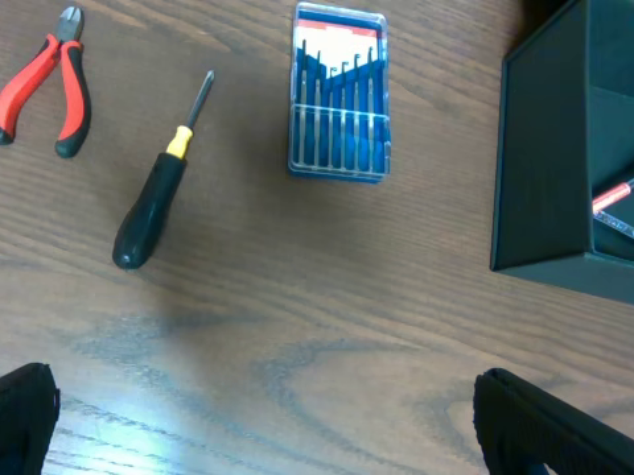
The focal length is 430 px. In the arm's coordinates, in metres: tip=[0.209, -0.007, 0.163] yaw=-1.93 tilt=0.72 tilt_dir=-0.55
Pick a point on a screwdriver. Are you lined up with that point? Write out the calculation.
Screwdriver: pixel (139, 232)
Going straight down, the gripper lands at: (218, 360)
Error right in the picture ≈ -0.052 m
Error up in the picture ≈ 0.075 m
Picture right, in the arm's axes = (cos(yaw), sin(yaw)) = (cos(-1.93), sin(-1.93)) = (-0.352, -0.936)
Picture up, in the arm's axes = (-sin(yaw), cos(yaw)) = (0.936, -0.352)
Move = error right * picture right + error up * picture up = -0.052 * (-0.352, -0.936) + 0.075 * (0.936, -0.352) = (0.089, 0.022) m
Goal = tip + move = (0.209, -0.007) + (0.089, 0.022) = (0.298, 0.015) m
Distance to move = sqrt(0.089^2 + 0.022^2) = 0.092 m
Lined up (within 0.02 m)? 0.092 >= 0.02, so no
